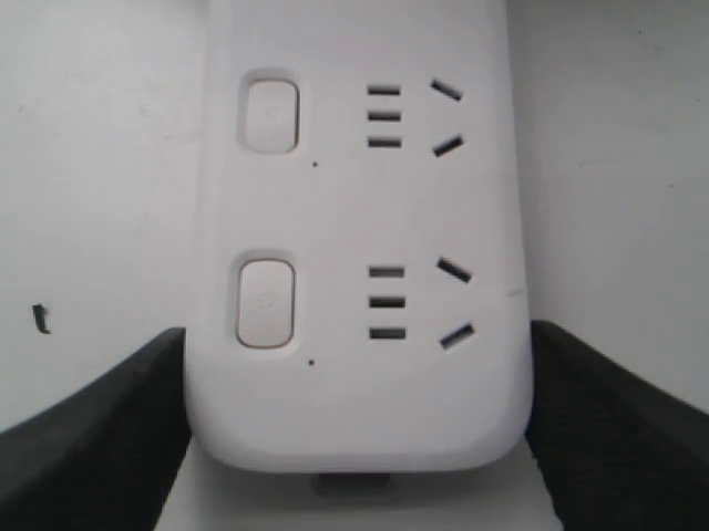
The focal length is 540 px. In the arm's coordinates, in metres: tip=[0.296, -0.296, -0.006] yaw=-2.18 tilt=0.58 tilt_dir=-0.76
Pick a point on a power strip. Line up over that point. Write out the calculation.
Power strip: pixel (358, 331)
Going straight down, the gripper lands at: (360, 386)
Gap right in the picture ≈ -0.003 m
Gap up in the picture ≈ 0.011 m
Picture right, in the arm's axes = (cos(yaw), sin(yaw)) = (cos(-2.18), sin(-2.18)) = (-0.572, -0.820)
Picture up, in the arm's axes = (-sin(yaw), cos(yaw)) = (0.820, -0.572)
Move = gap right × picture right + gap up × picture up = -0.003 × (-0.572, -0.820) + 0.011 × (0.820, -0.572) = (0.011, -0.004) m
Goal = tip + move = (0.296, -0.296) + (0.011, -0.004) = (0.307, -0.300) m
Distance to move = √(0.011² + (-0.004)²) = 0.012 m
Lined up before moving (within 0.02 m)? 0.012 < 0.02, so yes
